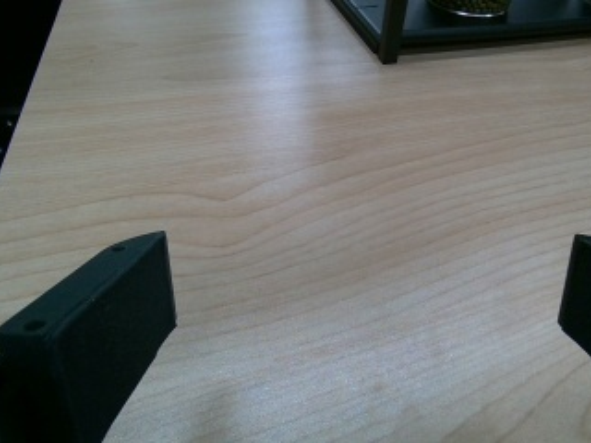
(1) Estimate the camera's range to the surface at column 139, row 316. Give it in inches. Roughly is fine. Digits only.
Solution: 3
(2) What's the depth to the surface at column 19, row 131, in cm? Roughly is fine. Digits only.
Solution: 21
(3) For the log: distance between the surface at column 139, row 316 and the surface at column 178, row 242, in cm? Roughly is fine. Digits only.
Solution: 8
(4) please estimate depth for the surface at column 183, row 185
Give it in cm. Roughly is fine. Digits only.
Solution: 18
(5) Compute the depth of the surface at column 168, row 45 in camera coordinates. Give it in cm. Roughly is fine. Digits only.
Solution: 27
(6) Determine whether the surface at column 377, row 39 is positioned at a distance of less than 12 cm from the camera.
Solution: no
